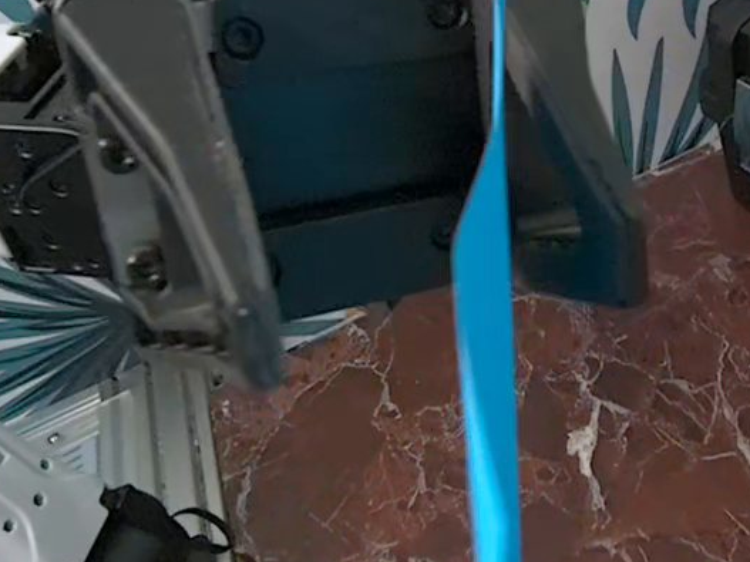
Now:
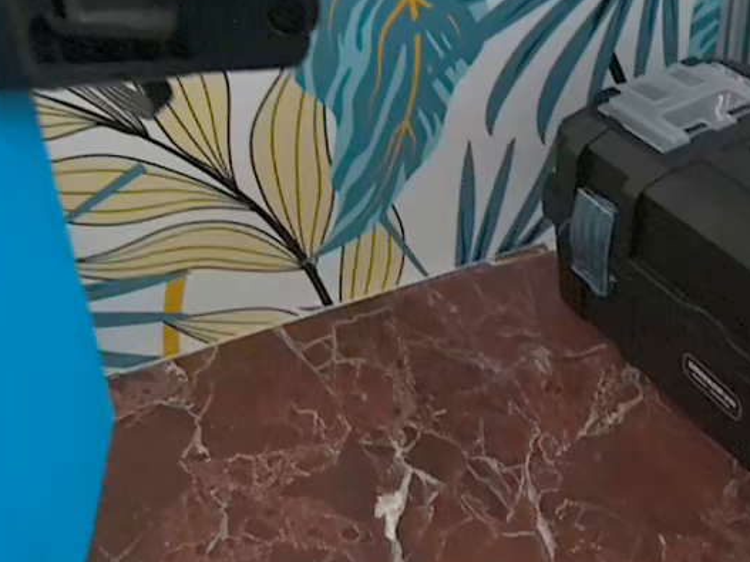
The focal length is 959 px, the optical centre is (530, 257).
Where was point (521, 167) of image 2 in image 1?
[673, 66]
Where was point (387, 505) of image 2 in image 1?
[579, 441]
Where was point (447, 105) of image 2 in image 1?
[586, 15]
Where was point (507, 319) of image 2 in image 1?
[678, 230]
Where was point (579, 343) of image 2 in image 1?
out of view
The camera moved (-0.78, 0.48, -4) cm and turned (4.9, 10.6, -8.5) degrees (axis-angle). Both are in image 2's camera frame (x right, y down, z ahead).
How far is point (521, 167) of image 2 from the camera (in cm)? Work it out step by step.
Same point in image 1: (673, 66)
Lens distortion: small, but non-square pixels can throw off triangulation
Depth by eye: about 96.1 cm
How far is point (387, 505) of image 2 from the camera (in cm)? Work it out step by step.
Same point in image 1: (579, 441)
Lens distortion: small, but non-square pixels can throw off triangulation
Depth by eye: about 69.4 cm
